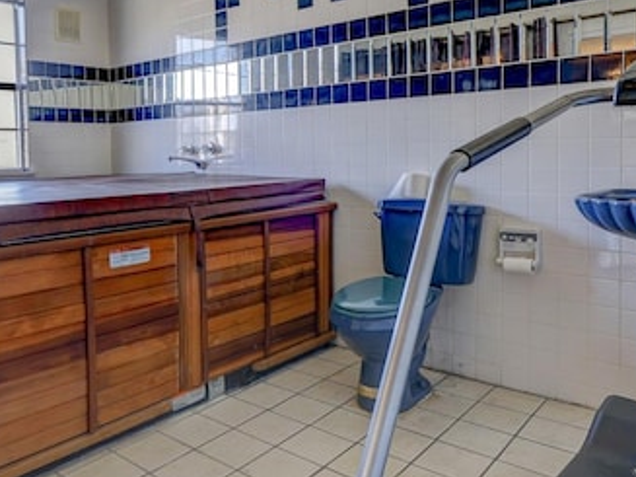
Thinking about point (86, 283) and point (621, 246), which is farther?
point (621, 246)

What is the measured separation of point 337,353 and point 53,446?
1.77 metres

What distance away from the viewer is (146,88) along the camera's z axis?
179 inches

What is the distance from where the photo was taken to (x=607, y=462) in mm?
1794

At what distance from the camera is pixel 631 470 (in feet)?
5.75

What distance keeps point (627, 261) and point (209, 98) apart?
2641mm

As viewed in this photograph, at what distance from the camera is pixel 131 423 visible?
8.33ft

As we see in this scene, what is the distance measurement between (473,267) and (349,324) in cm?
76

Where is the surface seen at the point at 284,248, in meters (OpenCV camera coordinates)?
(-0.19, 0.05, 3.34)

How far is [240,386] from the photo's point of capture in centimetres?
311

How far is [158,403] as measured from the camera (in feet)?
8.79

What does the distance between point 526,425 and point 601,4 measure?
1.80 metres

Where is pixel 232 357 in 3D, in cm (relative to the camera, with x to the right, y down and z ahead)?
(-43, 58, 305)

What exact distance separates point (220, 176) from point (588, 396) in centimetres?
232

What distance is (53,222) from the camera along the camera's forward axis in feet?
7.20

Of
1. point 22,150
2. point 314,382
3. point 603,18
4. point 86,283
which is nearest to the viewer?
point 86,283

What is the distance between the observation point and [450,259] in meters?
3.05

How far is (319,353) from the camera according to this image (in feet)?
12.0

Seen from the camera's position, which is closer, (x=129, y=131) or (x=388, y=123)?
(x=388, y=123)

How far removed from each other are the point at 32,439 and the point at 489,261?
7.21ft

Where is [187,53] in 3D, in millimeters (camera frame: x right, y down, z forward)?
(-937, -1331, 4224)

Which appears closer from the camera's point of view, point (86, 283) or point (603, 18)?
point (86, 283)

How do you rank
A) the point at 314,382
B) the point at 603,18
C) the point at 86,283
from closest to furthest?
the point at 86,283 < the point at 603,18 < the point at 314,382
